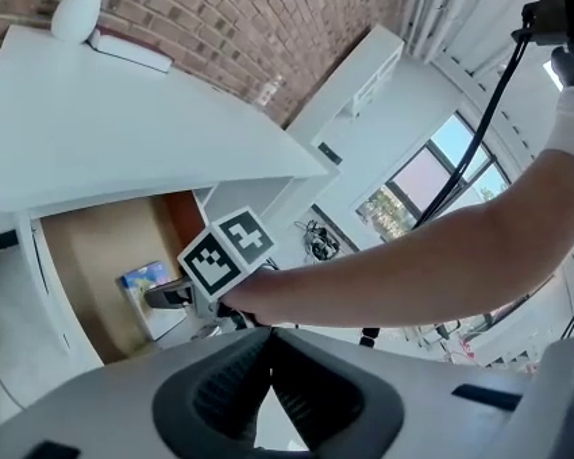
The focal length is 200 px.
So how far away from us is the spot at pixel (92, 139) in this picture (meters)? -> It's 0.139 meters away.
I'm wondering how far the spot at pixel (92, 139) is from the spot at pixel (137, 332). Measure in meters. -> About 0.339 meters, straight-line.
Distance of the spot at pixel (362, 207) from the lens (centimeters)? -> 314.0 centimeters, roughly.
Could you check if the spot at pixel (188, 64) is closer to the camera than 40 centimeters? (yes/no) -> No
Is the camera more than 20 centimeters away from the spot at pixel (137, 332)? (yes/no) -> Yes
